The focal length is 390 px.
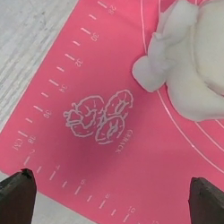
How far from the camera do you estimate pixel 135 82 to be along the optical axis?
25.5cm

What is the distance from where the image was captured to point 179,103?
255 millimetres

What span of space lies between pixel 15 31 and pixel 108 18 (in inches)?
2.28

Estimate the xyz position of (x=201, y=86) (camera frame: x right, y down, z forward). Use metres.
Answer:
(0.058, -0.016, 0.251)

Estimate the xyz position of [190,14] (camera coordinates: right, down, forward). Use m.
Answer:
(0.050, -0.061, 0.248)

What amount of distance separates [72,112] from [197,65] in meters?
0.086

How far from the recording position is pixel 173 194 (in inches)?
10.35

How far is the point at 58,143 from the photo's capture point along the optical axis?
253 mm

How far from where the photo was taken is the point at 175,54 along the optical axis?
249mm

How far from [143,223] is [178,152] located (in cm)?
5.4

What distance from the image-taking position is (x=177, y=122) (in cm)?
25.9

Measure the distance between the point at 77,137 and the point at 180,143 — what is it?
0.227 feet

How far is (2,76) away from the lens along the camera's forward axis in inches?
9.73

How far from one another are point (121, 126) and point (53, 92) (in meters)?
0.049

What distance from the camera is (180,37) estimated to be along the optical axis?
0.248 m

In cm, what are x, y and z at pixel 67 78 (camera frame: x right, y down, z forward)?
(-2.8, -2.1, 25.1)

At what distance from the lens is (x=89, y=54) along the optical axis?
0.251 m

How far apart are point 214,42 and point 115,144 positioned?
9.2 cm
